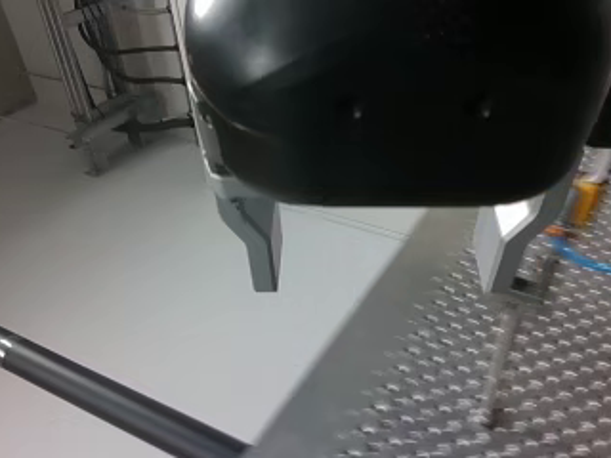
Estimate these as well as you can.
1. Is the point at column 58, row 256 more remote from the camera than the point at column 340, row 184?
A) Yes
B) No
A) Yes
2. camera distance: the point at column 126, row 94 less than the point at column 6, row 107?
A) Yes
B) No
A) Yes
3. Which is closer to where the photo was taken from, the point at column 189, row 289 or the point at column 358, row 382?
A) the point at column 358, row 382
B) the point at column 189, row 289
A) the point at column 358, row 382
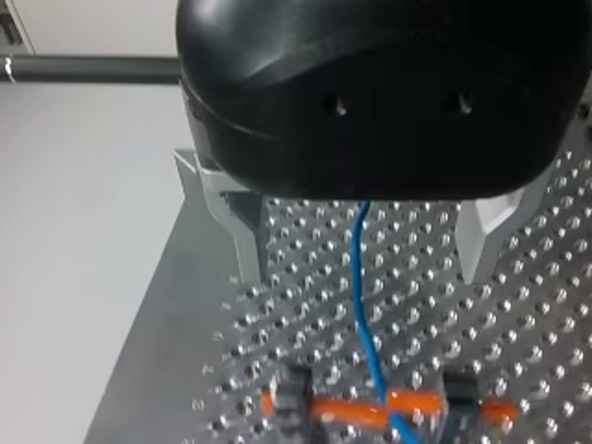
4. Is the point at column 293, row 335 more remote from the camera than the point at column 130, row 34?
A) No
B) Yes
A) No
5. camera distance: the point at column 389, row 374 less than the point at column 193, row 250?
A) Yes
B) No
A) Yes
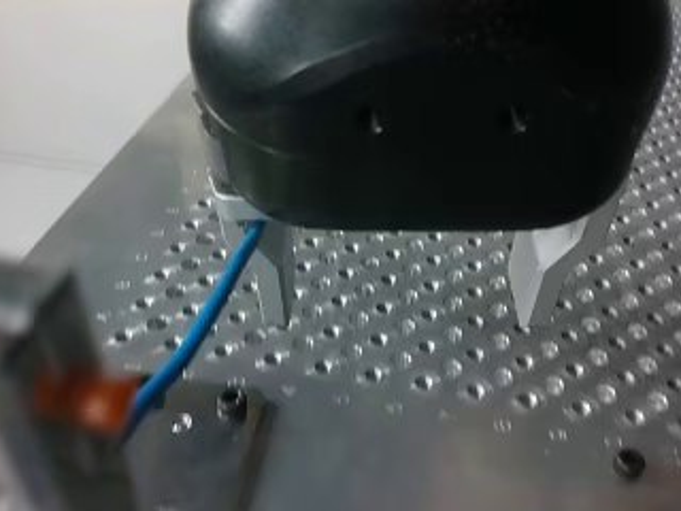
6. Is the point at column 73, row 186 more remote from the camera than the point at column 98, row 318?
A) Yes
B) No
A) Yes
7. camera distance: the point at column 628, row 182 less than the point at column 641, row 314?
A) No
B) Yes
A) No
